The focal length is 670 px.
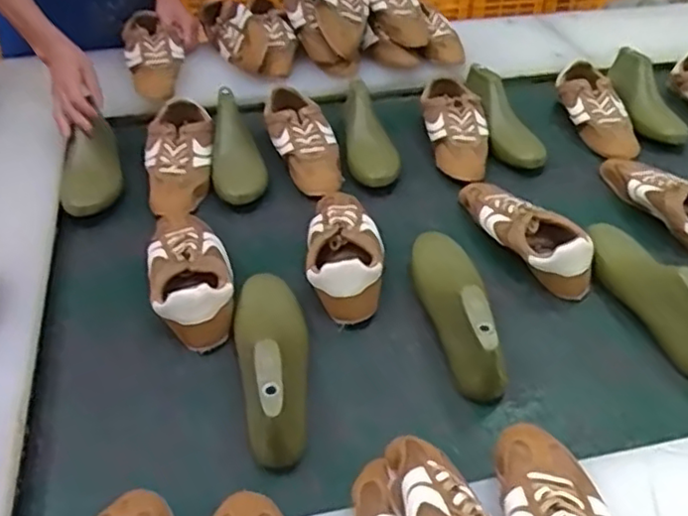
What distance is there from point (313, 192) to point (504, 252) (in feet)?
1.014

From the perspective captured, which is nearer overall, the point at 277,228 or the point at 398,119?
the point at 277,228

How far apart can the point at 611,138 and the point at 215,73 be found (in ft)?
2.336

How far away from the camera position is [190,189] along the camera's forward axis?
1.012 meters

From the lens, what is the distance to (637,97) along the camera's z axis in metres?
1.236

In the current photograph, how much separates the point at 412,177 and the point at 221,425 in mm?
546

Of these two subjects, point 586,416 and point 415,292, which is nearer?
point 586,416

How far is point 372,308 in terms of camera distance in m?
0.839

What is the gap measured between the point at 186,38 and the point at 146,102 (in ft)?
0.703

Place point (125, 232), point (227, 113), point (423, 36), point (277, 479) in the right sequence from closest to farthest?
point (277, 479)
point (125, 232)
point (227, 113)
point (423, 36)

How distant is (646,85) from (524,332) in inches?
26.26

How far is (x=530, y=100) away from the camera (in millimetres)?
1284

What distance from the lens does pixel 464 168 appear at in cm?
111.3

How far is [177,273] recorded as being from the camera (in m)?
0.830

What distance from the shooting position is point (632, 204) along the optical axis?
3.407ft

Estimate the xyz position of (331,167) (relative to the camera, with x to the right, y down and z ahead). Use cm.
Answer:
(-2.1, -14.5, 106.9)

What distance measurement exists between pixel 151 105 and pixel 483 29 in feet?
2.337

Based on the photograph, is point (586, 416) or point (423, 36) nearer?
point (586, 416)

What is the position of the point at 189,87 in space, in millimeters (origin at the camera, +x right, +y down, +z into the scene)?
(-269, -295, 1159)

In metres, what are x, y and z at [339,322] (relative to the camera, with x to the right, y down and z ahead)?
(-0.006, 0.081, 0.843)

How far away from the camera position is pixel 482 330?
732 mm

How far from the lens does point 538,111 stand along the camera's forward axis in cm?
126.0

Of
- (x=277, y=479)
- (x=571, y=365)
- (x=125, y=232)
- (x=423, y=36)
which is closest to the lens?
(x=277, y=479)
